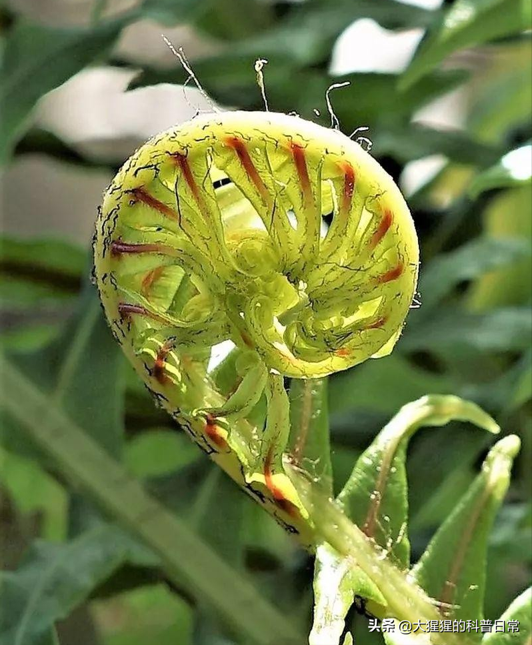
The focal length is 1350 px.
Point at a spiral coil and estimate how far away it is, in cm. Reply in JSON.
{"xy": [251, 275], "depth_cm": 11.4}
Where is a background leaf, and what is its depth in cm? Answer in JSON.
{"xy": [467, 541], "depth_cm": 13.6}
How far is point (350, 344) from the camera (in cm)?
11.5
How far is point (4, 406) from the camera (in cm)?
16.9
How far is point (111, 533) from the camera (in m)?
0.158
